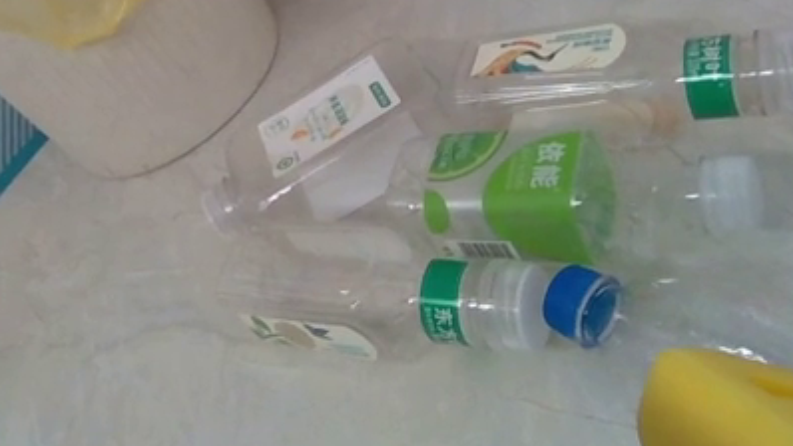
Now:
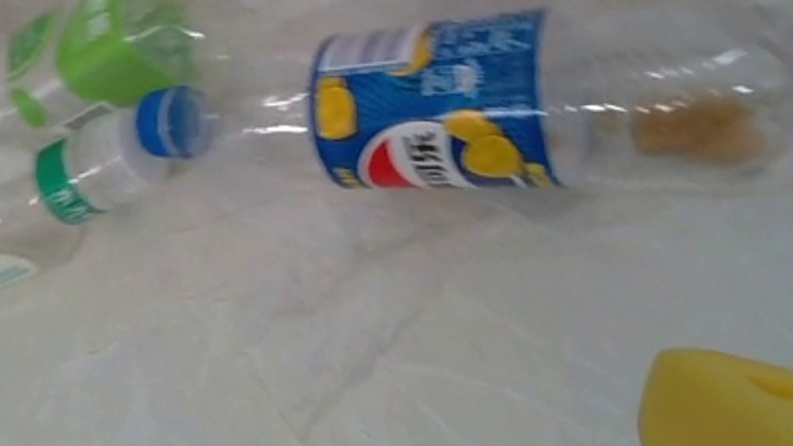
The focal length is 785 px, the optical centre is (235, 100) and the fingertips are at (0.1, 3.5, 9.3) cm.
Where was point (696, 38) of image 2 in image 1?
out of view
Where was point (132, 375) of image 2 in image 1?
out of view
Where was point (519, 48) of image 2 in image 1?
out of view
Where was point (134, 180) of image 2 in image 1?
[519, 336]
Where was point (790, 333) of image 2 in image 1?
out of view
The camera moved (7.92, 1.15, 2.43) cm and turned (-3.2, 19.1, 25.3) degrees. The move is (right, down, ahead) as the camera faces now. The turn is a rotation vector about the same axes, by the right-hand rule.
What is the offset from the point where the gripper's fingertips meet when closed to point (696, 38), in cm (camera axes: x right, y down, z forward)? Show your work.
In image 1: out of view, so can't triangulate
Depth by eye ≈ 20.9 cm
Right of the camera = (x - centre x) × depth / focal length = (696 - 235) × 20.9 / 785 = 12.3 cm
Down from the camera = (y - centre y) × depth / focal length = (38 - 100) × 20.9 / 785 = -1.7 cm
From the fingertips = (right, down, depth) - fingertips = (12.3, -1.7, 20.9) - (0.1, 3.5, 9.3) = (12.2, -5.2, 11.6) cm
Between the fingers? no
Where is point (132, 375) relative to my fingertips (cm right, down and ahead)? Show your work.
In image 1: out of view, so can't triangulate
Depth by eye ≈ 33.6 cm
Right of the camera = (x - centre x) × depth / focal length = (132 - 235) × 33.6 / 785 = -4.4 cm
Down from the camera = (y - centre y) × depth / focal length = (375 - 100) × 33.6 / 785 = 11.8 cm
From the fingertips = (right, down, depth) - fingertips = (-4.4, 11.8, 33.6) - (0.1, 3.5, 9.3) = (-4.5, 8.3, 24.3) cm
Between the fingers? no
